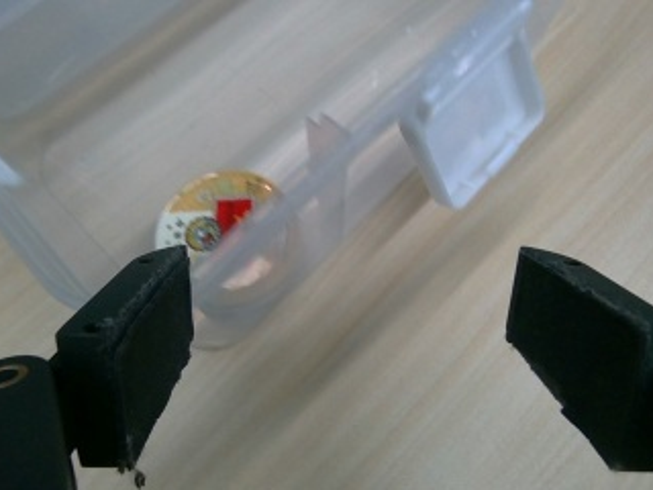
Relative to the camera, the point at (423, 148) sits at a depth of 17 centimeters.
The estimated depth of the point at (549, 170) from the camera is 25 centimeters.
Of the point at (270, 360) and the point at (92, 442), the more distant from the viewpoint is the point at (270, 360).
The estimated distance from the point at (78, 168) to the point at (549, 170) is 28 centimeters.
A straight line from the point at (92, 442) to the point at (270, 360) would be 15 centimeters long.
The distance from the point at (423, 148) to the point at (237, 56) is 17 centimeters.
